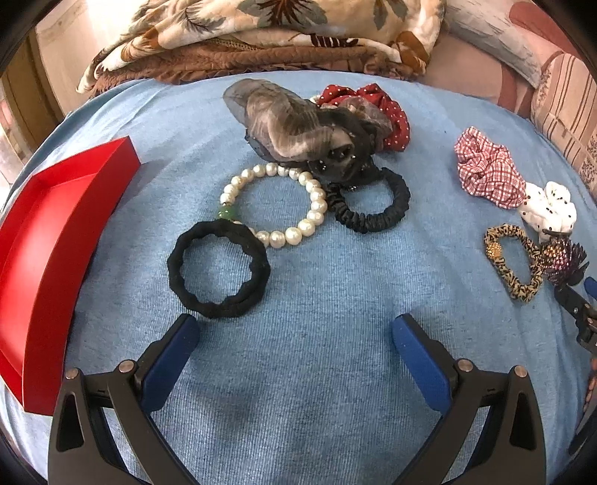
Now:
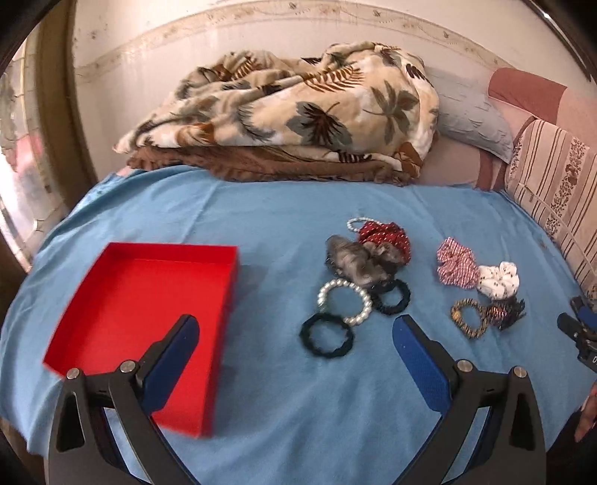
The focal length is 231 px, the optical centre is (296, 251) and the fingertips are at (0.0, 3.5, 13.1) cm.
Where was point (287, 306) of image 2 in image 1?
[171, 215]
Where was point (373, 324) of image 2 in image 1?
[324, 249]
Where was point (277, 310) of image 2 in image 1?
[157, 222]
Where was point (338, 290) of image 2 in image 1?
[267, 182]
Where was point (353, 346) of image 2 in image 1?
[267, 293]
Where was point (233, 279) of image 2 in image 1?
[121, 182]
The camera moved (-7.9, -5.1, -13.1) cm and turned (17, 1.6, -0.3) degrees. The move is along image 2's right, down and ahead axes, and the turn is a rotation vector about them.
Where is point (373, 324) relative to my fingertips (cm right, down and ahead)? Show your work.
Match in image 1: (324, 249)
Lens distortion: too large to triangulate
Depth by eye: about 25.1 cm
Right of the camera: about 9.1 cm
Down from the camera: about 8.7 cm
From the fingertips = (right, down, depth) - fingertips = (9.1, 8.7, 25.1) - (0.0, 3.5, 13.1) = (9.1, 5.2, 12.0) cm
Between the fingers? no
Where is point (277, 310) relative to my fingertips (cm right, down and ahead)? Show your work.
Match in image 1: (157, 222)
Lens distortion: too large to triangulate
Depth by eye: about 26.6 cm
Right of the camera: about -2.2 cm
Down from the camera: about 7.0 cm
From the fingertips = (right, down, depth) - fingertips = (-2.2, 7.0, 26.6) - (0.0, 3.5, 13.1) = (-2.2, 3.5, 13.5) cm
Between the fingers? no
